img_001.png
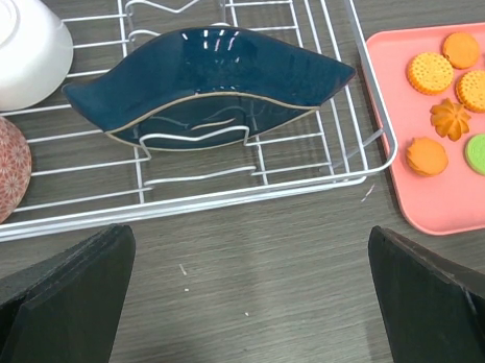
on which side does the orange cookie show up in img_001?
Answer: right
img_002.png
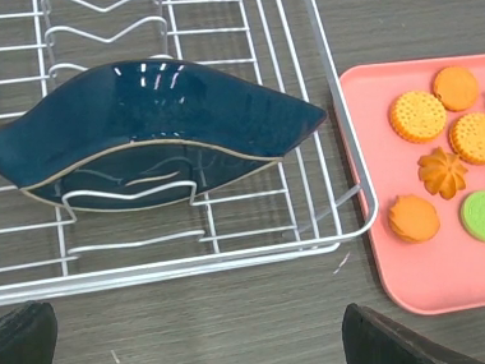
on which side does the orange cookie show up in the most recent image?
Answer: right
